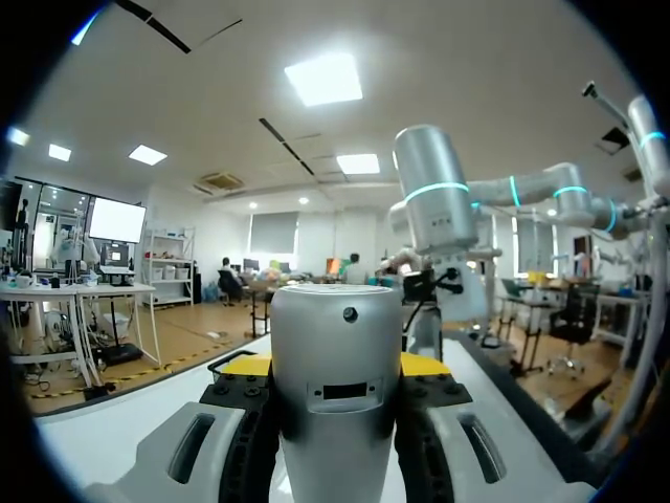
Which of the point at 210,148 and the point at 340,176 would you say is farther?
the point at 340,176

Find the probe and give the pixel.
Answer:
(338, 388)

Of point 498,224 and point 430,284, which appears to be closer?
point 430,284

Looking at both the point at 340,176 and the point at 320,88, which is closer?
the point at 320,88

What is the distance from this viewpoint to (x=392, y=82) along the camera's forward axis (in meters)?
1.516

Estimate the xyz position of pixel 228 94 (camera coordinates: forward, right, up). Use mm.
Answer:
(1561, -1118, 1647)

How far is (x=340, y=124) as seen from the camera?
226.4cm

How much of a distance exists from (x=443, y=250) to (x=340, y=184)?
4.036 meters

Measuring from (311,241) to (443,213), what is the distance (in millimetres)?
4853

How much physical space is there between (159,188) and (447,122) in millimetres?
5239

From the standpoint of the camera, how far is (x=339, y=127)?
233.0cm

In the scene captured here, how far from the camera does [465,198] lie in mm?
253

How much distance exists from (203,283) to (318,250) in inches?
116.03

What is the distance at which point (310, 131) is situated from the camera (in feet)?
7.945

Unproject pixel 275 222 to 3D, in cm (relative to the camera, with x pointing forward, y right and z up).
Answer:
(525.2, -158.0, 89.1)

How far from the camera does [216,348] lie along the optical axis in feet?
6.891

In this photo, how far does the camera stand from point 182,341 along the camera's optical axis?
206.8 centimetres

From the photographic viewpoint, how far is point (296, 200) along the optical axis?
4805 mm
